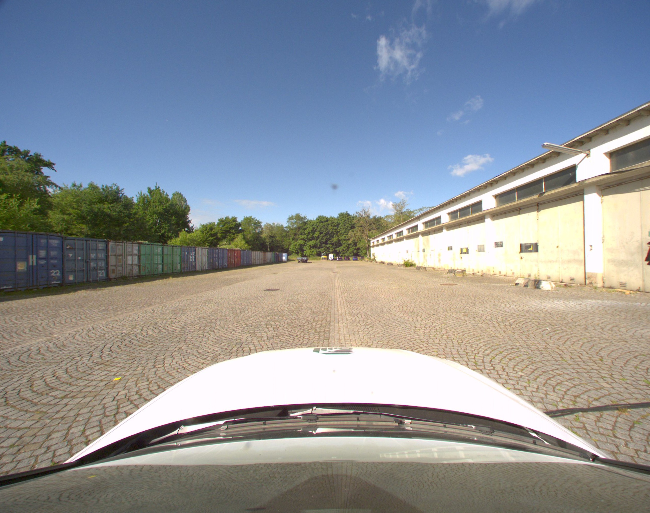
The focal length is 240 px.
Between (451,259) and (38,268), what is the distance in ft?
83.4

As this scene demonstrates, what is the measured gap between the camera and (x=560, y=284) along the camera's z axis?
959 cm

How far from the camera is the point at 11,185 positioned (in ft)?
89.6

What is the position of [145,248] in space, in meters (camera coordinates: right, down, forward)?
(-13.60, -0.45, 17.96)

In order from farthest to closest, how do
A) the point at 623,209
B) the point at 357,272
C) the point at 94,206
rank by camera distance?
the point at 94,206
the point at 357,272
the point at 623,209

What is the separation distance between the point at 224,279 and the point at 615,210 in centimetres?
1941

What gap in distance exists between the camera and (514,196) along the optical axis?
13198 mm

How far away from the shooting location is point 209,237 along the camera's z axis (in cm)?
7434

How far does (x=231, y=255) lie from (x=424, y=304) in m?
31.4

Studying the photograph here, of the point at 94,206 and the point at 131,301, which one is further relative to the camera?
the point at 94,206

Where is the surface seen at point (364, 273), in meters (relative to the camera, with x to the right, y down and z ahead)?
(2.91, 1.52, 20.42)

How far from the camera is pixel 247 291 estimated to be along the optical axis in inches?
422

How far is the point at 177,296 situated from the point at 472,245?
1792cm

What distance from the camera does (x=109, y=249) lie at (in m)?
15.1

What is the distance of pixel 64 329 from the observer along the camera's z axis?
18.0ft

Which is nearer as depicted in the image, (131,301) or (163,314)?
(163,314)

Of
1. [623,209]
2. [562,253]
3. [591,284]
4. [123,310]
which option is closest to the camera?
[123,310]

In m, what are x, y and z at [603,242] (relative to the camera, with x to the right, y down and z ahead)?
(9.89, -0.46, 8.77)

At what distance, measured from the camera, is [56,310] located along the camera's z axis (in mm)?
7169

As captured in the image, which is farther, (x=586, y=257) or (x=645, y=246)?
(x=586, y=257)

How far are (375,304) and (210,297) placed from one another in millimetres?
6154

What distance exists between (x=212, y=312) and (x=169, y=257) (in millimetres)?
17482

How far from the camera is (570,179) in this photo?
10017 mm
